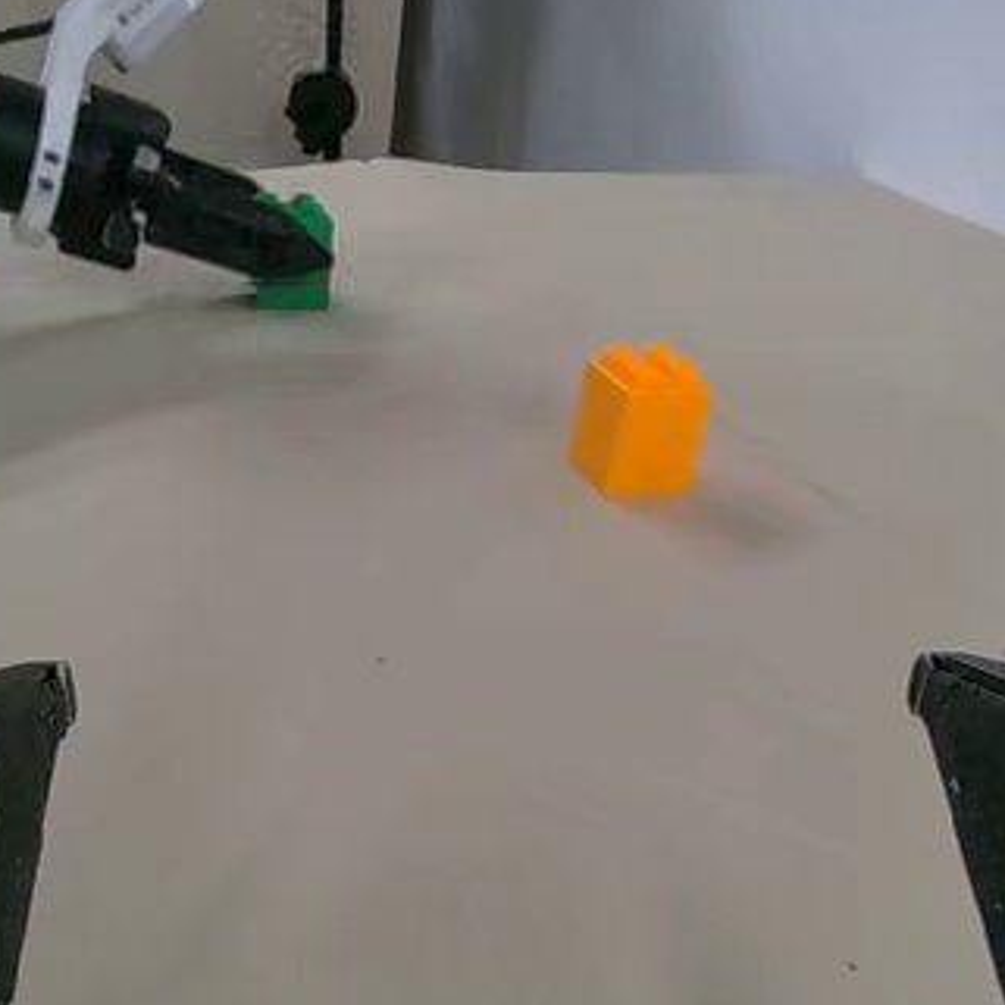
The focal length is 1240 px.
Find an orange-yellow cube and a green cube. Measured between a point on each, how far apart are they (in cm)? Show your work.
Orange-yellow cube: pixel (637, 417), depth ~ 39.7 cm
Green cube: pixel (295, 292), depth ~ 52.2 cm
Difference across the image ~ 14.4 cm
Depth difference = 52.2 - 39.7 = 12.5 cm
Total distance = sqrt(difference across the image**2 + depth difference**2) = sqrt(14.4**2 + 12.5**2) = 19.1 cm
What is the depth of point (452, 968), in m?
0.234
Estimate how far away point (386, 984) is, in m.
0.230
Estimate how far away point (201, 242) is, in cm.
48.3
